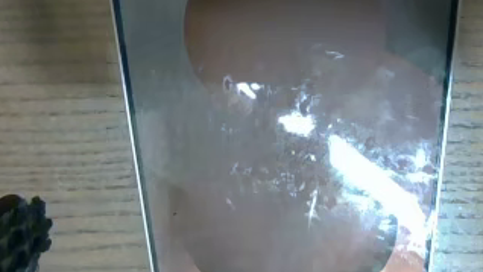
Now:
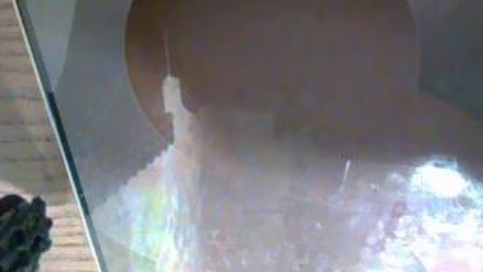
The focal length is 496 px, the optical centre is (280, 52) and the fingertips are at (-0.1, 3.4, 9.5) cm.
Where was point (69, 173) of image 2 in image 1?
[127, 122]
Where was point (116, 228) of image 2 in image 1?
[160, 164]
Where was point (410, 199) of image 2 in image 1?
[378, 134]
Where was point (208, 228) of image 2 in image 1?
[231, 162]
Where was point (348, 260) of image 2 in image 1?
[333, 186]
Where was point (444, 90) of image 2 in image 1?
[400, 51]
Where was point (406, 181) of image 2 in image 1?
[375, 118]
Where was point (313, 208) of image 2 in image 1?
[309, 142]
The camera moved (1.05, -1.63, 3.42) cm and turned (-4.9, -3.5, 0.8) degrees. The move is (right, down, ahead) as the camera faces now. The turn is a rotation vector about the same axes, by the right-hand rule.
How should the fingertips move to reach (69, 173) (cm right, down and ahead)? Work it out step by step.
In image 1: (127, 122)
Lens distortion: small
Without the rotation = (127, 122) rotated by (4.9, 3.5, -0.8) degrees = (161, 80)
Disparity in y = 80 - 173 = -93 px
Pixels from centre = 80 - 52 = 28 px
Depth = (focal length * move down - pixels from centre * move ahead) / disparity = (496 * (-1.63) - 28 * 3.42) / (-93) = (-808.48 - 95.76) / (-93) = -904.24 / (-93) = 9.7 cm
Right of the camera = (x - centre x) * depth / focal length = (69 - 280) * 9.7 / 496 = -4.1 cm
Down from the camera = (y - centre y) * depth / focal length = (173 - 52) * 9.7 / 496 = 2.4 cm
Offset = (right, down, depth) - fingertips = (-4.1, 2.4, 9.7) - (-0.1, 3.4, 9.5) = (-4.0, -1.0, 0.2) cm
Is that point where the fingertips would close? maybe
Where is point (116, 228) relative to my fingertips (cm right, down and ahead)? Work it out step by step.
In image 1: (160, 164)
Lens distortion: small
Without the rotation = (160, 164) rotated by (4.9, 3.5, -0.8) degrees = (194, 120)
Disparity in y = 120 - 228 = -108 px
Pixels from centre = 120 - 52 = 68 px
Depth = (focal length * move down - pixels from centre * move ahead) / disparity = (496 * (-1.63) - 68 * 3.42) / (-108) = (-808.48 - 232.56) / (-108) = -1041.04 / (-108) = 9.6 cm
Right of the camera = (x - centre x) * depth / focal length = (116 - 280) * 9.6 / 496 = -3.2 cm
Down from the camera = (y - centre y) * depth / focal length = (228 - 52) * 9.6 / 496 = 3.4 cm
Offset = (right, down, depth) - fingertips = (-3.2, 3.4, 9.6) - (-0.1, 3.4, 9.5) = (-3.1, 0.0, 0.1) cm
Is that point where the fingertips would close? maybe
